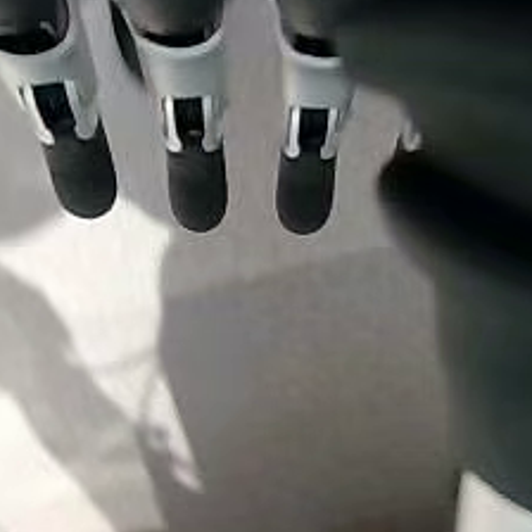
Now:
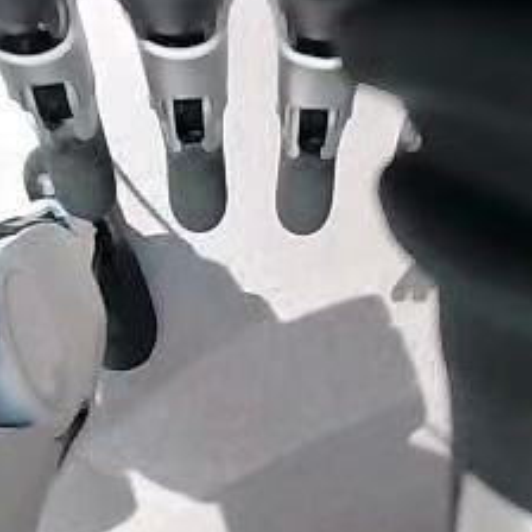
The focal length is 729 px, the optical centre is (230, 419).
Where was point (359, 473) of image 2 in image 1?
[388, 298]
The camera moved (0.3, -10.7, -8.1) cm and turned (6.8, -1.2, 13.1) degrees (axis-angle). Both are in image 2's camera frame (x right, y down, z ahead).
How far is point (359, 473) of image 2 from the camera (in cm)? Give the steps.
Match in image 1: (388, 298)
Lens distortion: small
Corrected for the turn = (388, 298) rotated by (-6.8, 1.2, -13.1) degrees = (380, 351)
Disparity in y = 351 - 473 = -122 px
Pixels from centre = 351 - 419 = -68 px
Depth = (focal length × move down - pixels from centre × move ahead) / disparity = (729 × (-10.7) - (-68) × (-8.1)) / (-122) = (-7800.3 - 550.8) / (-122) = -8351.1 / (-122) = 68.5 cm
